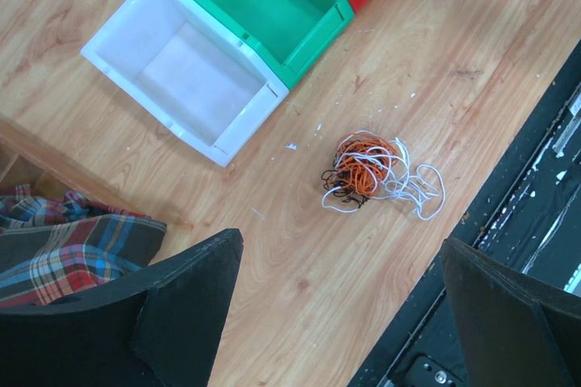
Along the gripper's pointing direction, the plaid cloth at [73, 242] lies ahead of the fingertips by eight centimetres.
The lateral correction needed for the white bin at [186, 68] is to the left.
Along the tool axis, the green bin at [289, 28] sits beyond the tool tip by thirty-seven centimetres.
